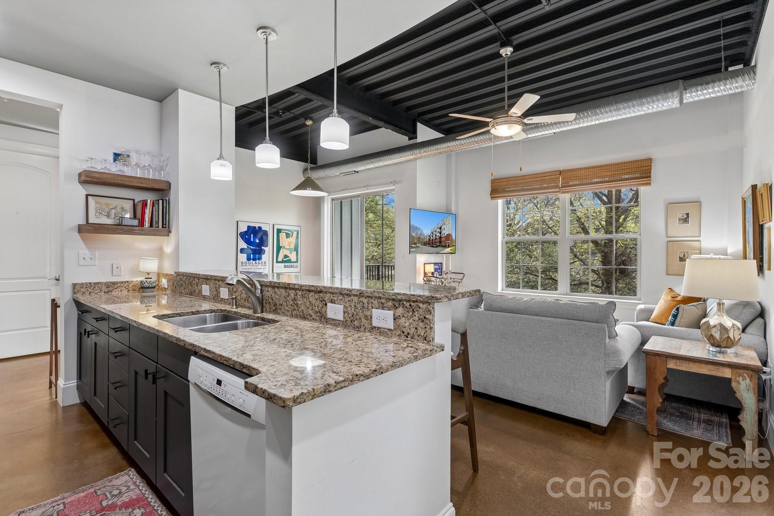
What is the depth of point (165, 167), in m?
3.131
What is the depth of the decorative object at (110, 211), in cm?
305.0
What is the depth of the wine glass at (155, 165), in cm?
318.1
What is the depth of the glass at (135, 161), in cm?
299.9
